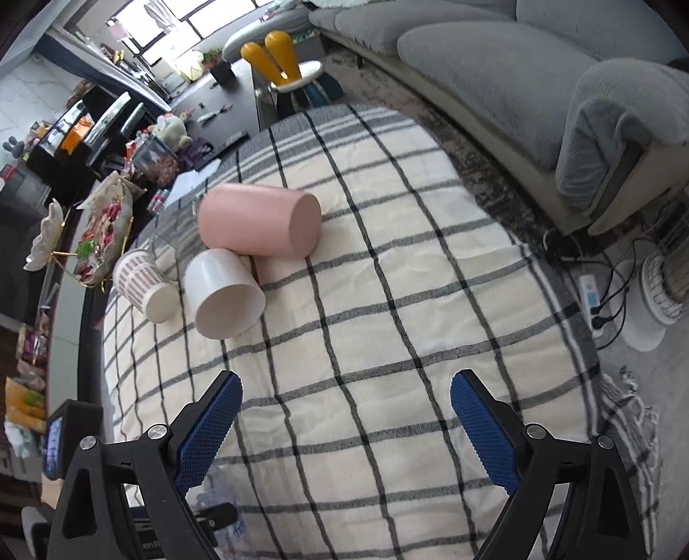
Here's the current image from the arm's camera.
From the point at x=296, y=358, how far is the point at x=423, y=515? Measure in inches. Just the number.
6.6
Give the pixel coordinates of a white cup.
x=223, y=297
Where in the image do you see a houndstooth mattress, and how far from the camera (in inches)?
Not in frame.
Depth to the pink cup, please. Measure in inches. Just the number.
8.9
Could you estimate how far the point at x=285, y=403 is from the camera? Measure in inches. Just the number.
8.6
